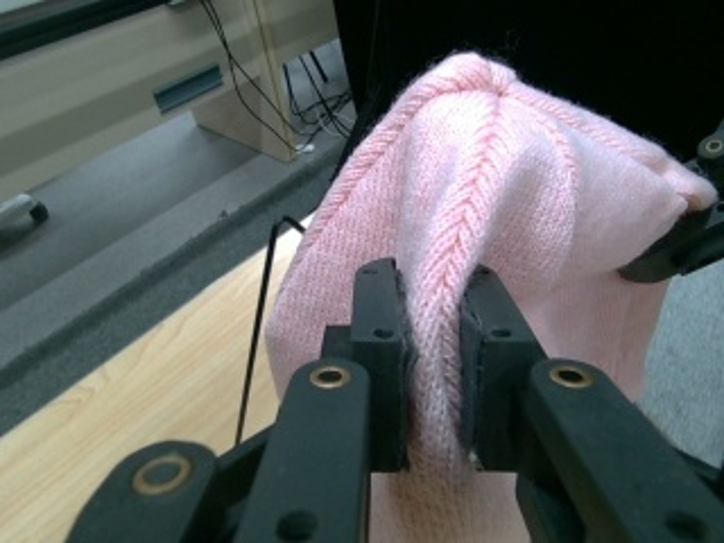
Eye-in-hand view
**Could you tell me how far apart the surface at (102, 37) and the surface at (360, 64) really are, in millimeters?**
~655 mm

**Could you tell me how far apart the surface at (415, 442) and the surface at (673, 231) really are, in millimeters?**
~137 mm

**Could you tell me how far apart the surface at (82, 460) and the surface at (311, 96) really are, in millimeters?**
~1915 mm

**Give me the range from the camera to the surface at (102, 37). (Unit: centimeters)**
~113.8 cm

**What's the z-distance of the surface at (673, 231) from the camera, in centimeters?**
~17.0 cm

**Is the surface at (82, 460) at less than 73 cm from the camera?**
yes

